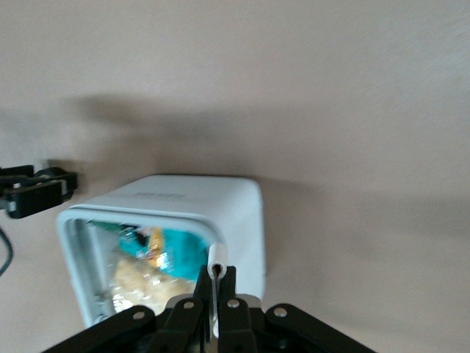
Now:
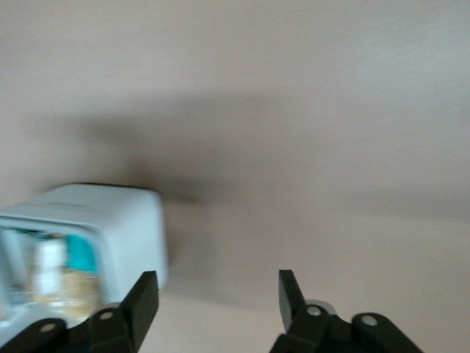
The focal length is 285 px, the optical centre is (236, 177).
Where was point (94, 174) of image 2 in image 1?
[178, 163]
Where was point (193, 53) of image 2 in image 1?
out of view
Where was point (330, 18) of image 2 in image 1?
out of view
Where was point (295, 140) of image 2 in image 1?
[463, 96]
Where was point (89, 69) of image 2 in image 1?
[175, 33]
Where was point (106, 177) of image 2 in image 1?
[193, 165]
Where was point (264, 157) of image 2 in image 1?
[412, 124]
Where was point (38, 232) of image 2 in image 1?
[125, 230]
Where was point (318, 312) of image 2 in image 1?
on the gripper
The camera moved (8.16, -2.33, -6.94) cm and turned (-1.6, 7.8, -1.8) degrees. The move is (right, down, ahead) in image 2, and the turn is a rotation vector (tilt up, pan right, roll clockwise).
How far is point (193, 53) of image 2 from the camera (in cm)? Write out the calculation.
In image 1: out of view, so can't triangulate
Estimated depth ≈ 30.0 cm
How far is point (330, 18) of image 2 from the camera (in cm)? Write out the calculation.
In image 1: out of view, so can't triangulate
Estimated depth ≈ 26.5 cm
